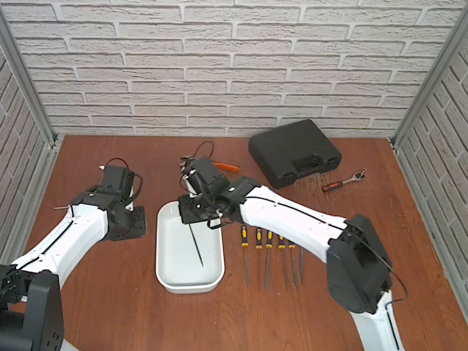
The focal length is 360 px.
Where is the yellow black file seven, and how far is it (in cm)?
(244, 232), 99.3 cm
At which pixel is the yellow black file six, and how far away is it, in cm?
(259, 240), 98.3 cm
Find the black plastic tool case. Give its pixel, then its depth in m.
(286, 154), 1.127 m
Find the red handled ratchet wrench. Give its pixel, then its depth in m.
(334, 186), 1.098 m
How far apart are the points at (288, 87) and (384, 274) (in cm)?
69.8
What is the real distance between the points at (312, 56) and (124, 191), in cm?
66.8
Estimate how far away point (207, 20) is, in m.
0.956
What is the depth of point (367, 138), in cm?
123.7
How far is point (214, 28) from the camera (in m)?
0.974
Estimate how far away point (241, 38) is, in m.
0.994
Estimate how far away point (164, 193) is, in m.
1.086
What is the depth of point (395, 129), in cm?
124.0
